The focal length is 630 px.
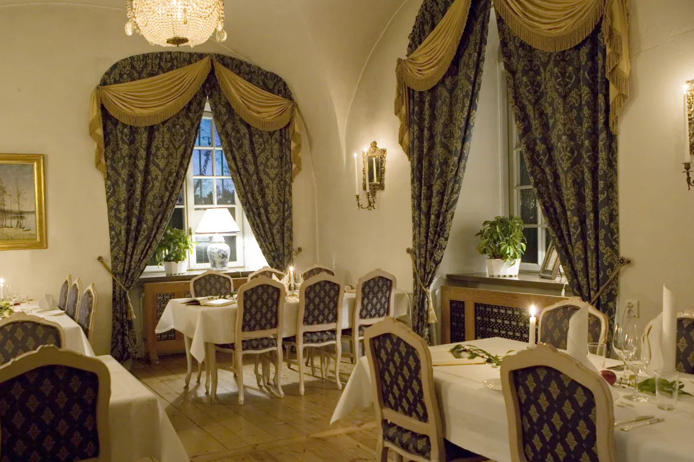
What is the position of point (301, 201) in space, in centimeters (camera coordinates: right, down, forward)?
(-57, -36, 790)

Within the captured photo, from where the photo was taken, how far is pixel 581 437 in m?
2.08

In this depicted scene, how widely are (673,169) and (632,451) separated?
98.1 inches

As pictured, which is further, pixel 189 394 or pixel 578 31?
pixel 189 394

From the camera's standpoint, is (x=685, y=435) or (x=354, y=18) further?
(x=354, y=18)

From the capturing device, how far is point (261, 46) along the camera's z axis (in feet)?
23.4

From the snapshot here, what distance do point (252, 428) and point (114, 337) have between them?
2868mm

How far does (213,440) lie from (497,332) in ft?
8.47

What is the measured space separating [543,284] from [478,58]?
75.5 inches

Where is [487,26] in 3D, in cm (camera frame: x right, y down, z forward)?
(113, -166, 527)

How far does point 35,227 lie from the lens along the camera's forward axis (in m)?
6.38

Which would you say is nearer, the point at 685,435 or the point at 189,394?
the point at 685,435

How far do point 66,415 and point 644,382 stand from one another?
2.27m

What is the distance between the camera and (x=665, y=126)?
405 cm

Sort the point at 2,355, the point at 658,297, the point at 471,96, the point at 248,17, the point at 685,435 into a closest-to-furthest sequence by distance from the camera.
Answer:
the point at 685,435, the point at 2,355, the point at 658,297, the point at 471,96, the point at 248,17

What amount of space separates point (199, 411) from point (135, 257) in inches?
98.1

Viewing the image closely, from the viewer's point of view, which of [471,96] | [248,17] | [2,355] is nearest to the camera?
[2,355]

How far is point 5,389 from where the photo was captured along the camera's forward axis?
7.19ft

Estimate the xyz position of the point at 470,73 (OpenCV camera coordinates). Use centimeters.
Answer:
(101, -130, 536)

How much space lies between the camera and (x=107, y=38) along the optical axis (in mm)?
6841

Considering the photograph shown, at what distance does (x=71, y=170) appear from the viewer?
21.6 ft

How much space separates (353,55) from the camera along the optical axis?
22.0 feet

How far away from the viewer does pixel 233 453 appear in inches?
158
